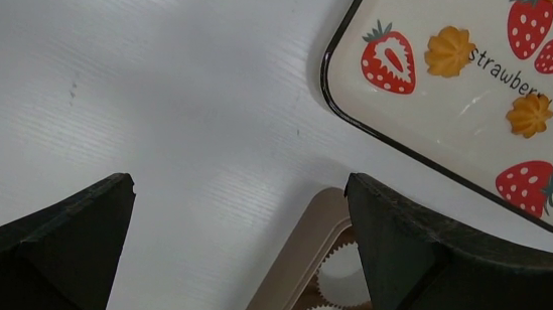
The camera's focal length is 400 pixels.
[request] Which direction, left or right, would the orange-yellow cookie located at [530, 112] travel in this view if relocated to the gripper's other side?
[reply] left
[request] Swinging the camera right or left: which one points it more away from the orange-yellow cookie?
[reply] left
